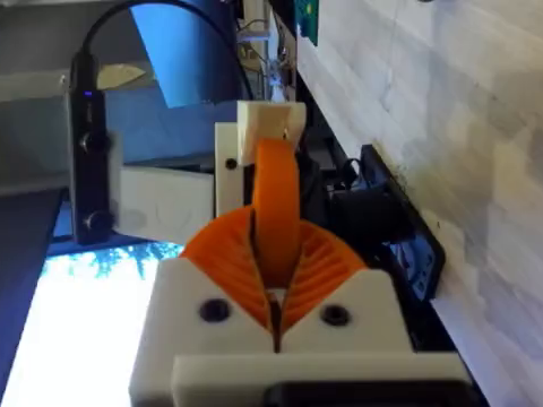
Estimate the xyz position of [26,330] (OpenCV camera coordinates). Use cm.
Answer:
(-177.1, 92.1, 299.1)

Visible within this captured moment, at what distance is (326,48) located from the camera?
0.672 meters

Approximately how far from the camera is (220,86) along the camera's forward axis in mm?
1778

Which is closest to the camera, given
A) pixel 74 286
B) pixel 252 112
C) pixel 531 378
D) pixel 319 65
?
pixel 252 112

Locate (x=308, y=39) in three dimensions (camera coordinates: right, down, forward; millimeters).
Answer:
(69, -311, 776)

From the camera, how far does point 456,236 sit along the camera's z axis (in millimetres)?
353

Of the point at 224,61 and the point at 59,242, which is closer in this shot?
the point at 224,61

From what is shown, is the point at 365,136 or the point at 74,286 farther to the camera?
the point at 74,286

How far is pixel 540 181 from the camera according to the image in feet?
0.821

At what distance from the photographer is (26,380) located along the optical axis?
273.5 cm

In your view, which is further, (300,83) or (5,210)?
(5,210)

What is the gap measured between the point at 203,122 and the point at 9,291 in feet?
6.766

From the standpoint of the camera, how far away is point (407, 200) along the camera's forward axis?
1.425 feet

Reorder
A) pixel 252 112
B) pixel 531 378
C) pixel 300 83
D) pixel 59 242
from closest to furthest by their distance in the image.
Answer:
pixel 252 112
pixel 531 378
pixel 300 83
pixel 59 242

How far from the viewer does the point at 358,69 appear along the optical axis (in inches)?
21.03

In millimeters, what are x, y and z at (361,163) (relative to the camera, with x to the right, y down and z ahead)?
(117, -53, 539)

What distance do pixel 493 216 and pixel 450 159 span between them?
66 mm

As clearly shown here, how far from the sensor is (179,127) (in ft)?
11.735

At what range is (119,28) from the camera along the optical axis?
182.20 inches

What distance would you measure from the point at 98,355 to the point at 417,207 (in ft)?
9.712

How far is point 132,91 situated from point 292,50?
2.347 meters

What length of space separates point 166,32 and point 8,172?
3.308 metres

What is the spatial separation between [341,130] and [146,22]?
1.110m
